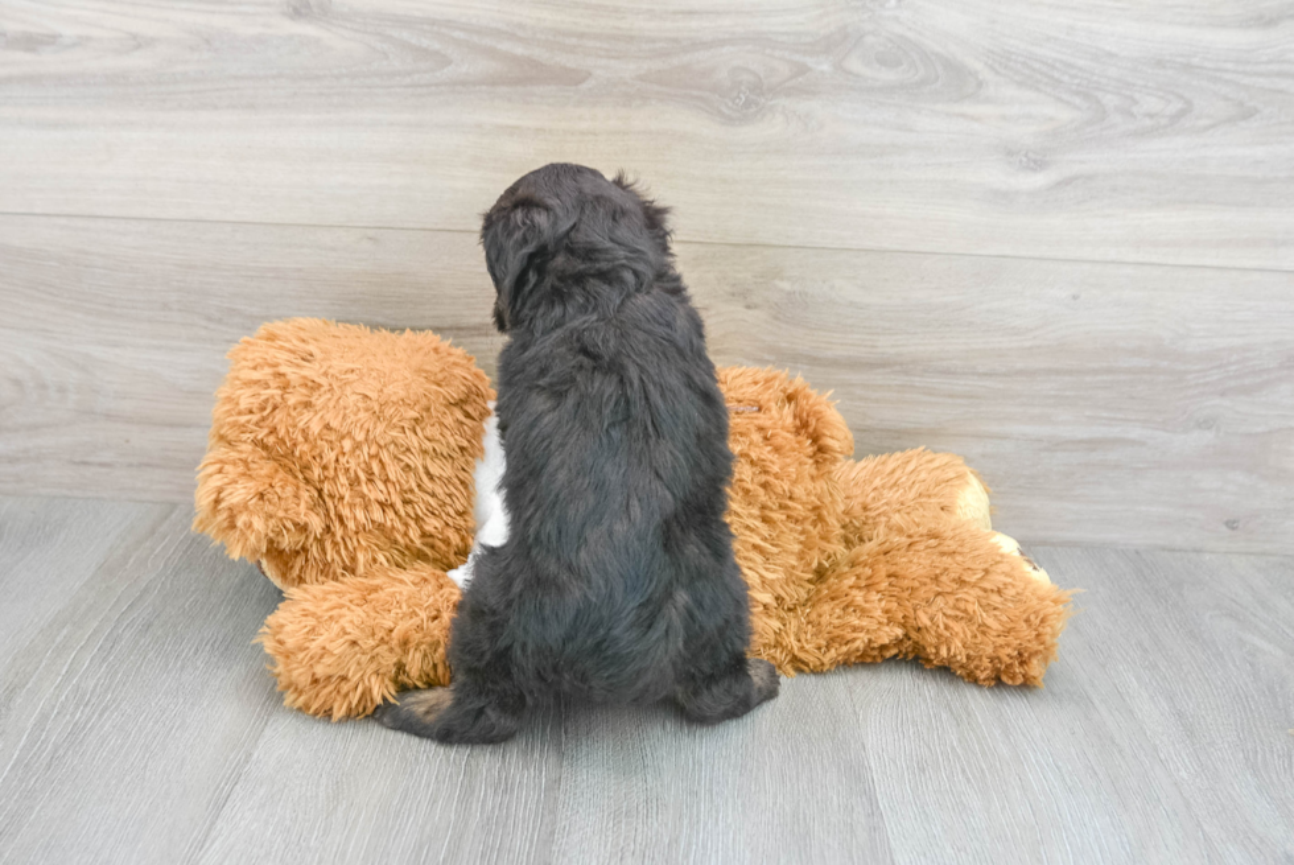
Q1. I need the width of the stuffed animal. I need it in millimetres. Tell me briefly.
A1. Maybe 248 millimeters.

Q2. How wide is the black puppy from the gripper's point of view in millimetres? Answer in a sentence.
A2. I'd say 114 millimeters.

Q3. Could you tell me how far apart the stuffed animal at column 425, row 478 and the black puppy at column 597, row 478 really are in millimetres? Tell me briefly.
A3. Somewhere around 151 millimeters.

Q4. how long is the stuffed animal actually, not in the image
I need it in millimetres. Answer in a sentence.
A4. It measures roughly 521 millimeters.

